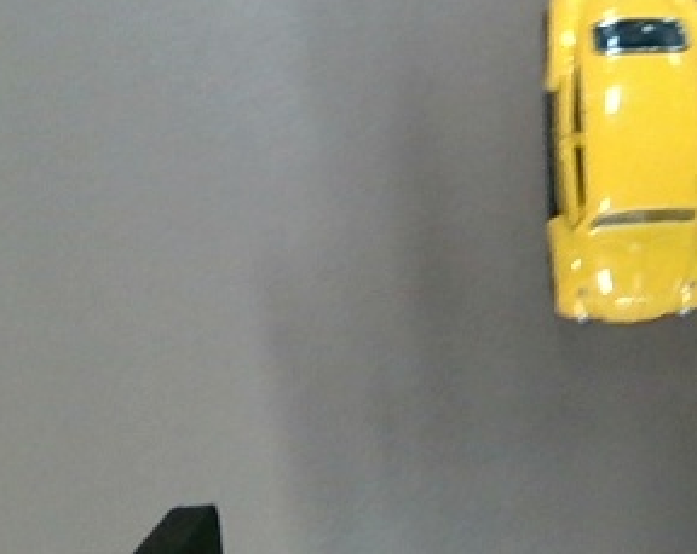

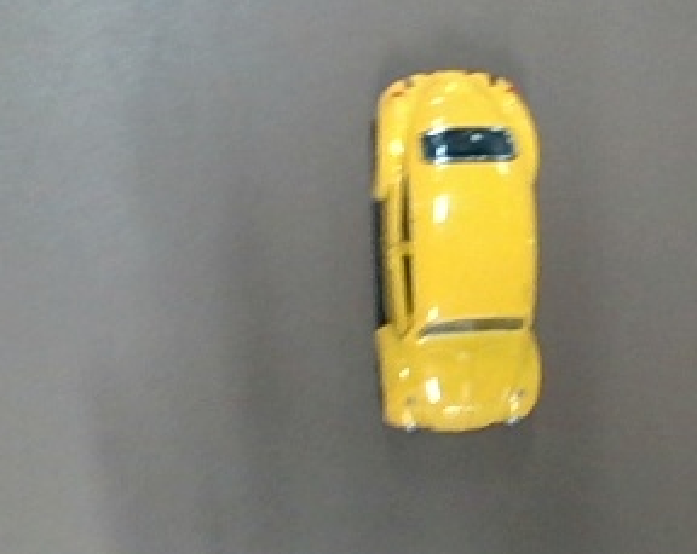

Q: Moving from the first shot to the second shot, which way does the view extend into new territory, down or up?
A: up
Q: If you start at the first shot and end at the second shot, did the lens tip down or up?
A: up
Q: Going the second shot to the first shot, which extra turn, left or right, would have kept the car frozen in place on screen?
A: right
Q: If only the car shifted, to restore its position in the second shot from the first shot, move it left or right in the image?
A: left
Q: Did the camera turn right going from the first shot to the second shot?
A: yes
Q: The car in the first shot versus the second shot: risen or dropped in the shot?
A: risen
